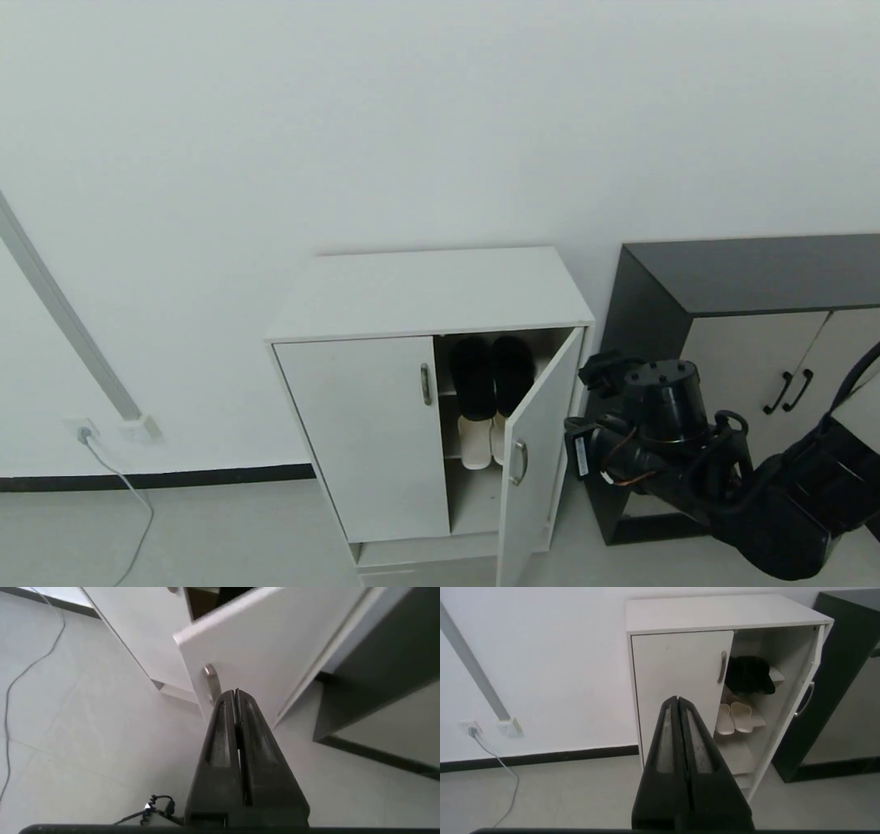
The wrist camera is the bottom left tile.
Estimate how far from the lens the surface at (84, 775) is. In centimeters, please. Roughly 105.5 centimeters
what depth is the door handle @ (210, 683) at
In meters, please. Roughly 0.275 meters
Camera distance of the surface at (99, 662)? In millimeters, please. Roughly 1202 millimeters
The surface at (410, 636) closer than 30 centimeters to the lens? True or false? False
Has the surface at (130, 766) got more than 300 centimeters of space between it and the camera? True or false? False
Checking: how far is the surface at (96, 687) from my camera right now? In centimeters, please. Roughly 116.6 centimeters
